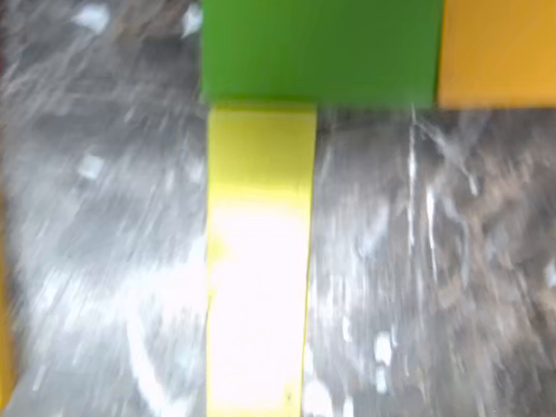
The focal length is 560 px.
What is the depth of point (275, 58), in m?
0.144
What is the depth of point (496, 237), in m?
0.170
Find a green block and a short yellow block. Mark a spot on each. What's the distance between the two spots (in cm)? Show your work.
Green block: at (311, 39), depth ≈ 14.3 cm
Short yellow block: at (262, 140), depth ≈ 15.0 cm
Offset across the image ≈ 2.7 cm
Depth offset = 15.0 - 14.3 = 0.7 cm
Distance = √(offset across the image² + depth offset²) = √(2.7² + 0.7²) = 2.8 cm
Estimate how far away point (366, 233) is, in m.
0.170
